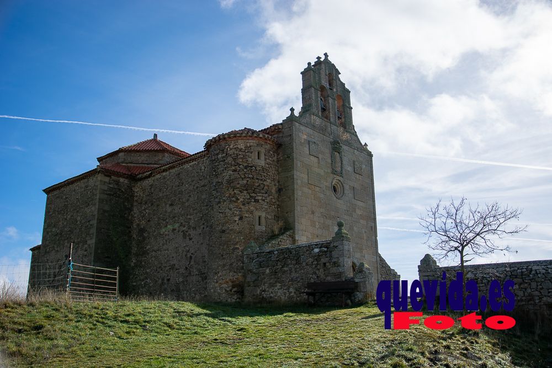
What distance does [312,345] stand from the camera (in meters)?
11.4

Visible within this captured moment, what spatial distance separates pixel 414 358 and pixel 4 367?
26.6 ft

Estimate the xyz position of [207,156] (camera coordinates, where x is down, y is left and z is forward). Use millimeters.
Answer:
(-1271, 3165, 24219)

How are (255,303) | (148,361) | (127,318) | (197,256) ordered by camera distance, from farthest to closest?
1. (197,256)
2. (255,303)
3. (127,318)
4. (148,361)

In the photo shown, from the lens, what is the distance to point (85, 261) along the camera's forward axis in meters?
25.3

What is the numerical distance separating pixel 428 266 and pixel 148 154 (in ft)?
62.1

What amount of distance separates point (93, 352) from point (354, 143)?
60.7 ft

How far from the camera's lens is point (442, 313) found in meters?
13.9

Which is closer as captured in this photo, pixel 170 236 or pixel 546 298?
pixel 546 298

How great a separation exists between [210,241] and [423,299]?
1068cm

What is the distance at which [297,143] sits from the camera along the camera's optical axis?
2338cm

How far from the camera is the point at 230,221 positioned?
21.5 meters

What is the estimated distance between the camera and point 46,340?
12031mm

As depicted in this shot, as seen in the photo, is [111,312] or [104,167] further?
[104,167]

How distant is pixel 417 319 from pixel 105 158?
23.7 meters

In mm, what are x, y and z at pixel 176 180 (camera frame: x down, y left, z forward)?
(-162, 4872, 25719)

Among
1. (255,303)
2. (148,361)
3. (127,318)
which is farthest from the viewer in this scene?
(255,303)

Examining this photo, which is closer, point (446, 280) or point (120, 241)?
point (446, 280)

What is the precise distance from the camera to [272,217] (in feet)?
72.9

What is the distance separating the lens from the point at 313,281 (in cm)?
1817

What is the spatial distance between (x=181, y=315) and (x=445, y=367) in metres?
7.76

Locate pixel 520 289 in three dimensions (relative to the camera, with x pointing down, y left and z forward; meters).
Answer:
(3.04, -7.01, 15.10)

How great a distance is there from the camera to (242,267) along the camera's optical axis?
20734 millimetres
